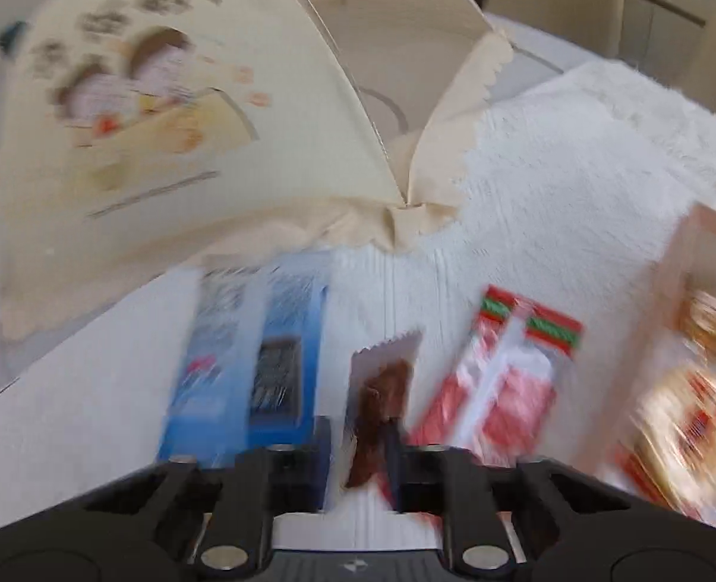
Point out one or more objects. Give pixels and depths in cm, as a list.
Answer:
- large cream printed bag [182,117]: 29.2 cm
- pink box [675,277]: 19.2 cm
- blue packet [259,373]: 24.1 cm
- red packet [503,384]: 23.3 cm

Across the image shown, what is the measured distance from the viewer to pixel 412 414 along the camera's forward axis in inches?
9.14

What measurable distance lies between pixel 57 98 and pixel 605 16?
119.0 centimetres

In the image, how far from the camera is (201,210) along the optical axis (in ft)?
1.041

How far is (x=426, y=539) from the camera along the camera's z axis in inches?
7.51

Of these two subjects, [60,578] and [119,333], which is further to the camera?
[119,333]

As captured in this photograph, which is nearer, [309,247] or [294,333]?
[294,333]

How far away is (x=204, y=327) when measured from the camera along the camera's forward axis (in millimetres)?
268

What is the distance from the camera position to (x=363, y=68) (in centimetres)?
51.0

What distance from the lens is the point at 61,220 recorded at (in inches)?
12.26

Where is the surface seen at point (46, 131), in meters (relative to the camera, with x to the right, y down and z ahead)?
(-0.255, -0.137, 0.284)

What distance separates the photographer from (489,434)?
0.711 feet

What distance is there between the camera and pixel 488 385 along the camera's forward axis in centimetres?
23.4

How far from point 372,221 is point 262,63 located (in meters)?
0.141

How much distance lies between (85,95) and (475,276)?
326 millimetres

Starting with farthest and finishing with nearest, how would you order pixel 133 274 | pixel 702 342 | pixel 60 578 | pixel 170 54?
pixel 133 274, pixel 170 54, pixel 702 342, pixel 60 578

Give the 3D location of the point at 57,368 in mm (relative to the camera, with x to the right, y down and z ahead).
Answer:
(-232, 56, 282)

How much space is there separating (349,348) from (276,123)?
0.166 meters
